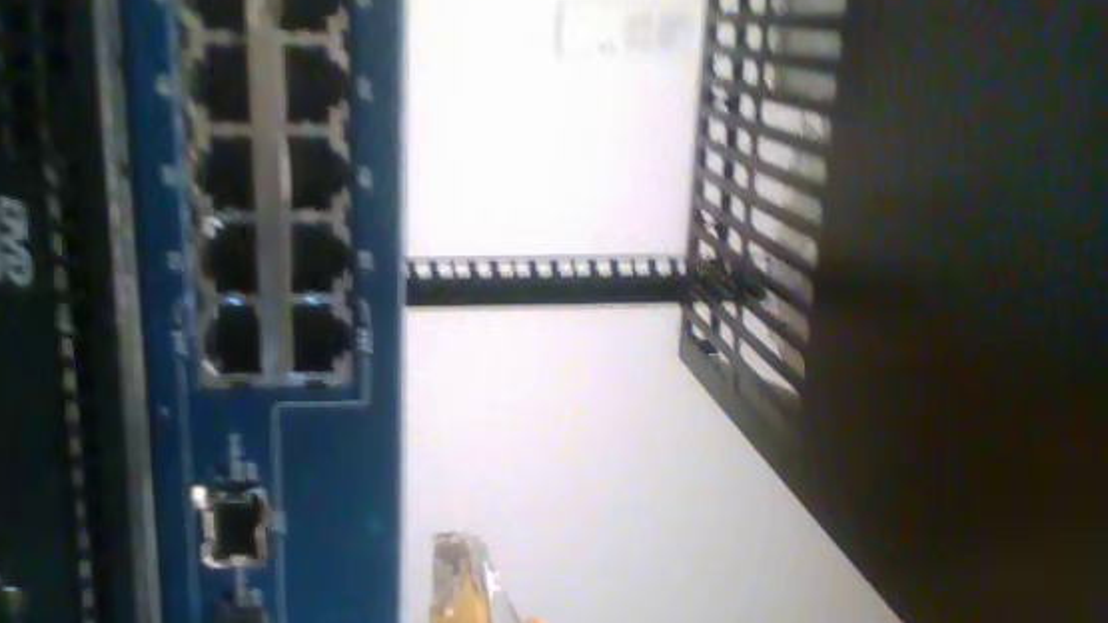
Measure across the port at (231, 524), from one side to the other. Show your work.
Actual size ≈ 1.1 cm
Opposite edges: (202, 527), (268, 522)
Size in pixels = √((268 - 202)² + (527 - 522)²) = 66 px
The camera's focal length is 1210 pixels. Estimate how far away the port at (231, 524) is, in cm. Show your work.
Distance from the camera = focal length · actual size / size in pixels = 1210 · 1.1 / 66 = 20.2 cm
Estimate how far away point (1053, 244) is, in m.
0.285
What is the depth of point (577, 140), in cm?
279.7
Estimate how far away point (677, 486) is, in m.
3.994
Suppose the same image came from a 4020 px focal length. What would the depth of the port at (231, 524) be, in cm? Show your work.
Distance from the camera = focal length · actual size / size in pixels = 4020 · 1.1 / 66 = 67.0 cm
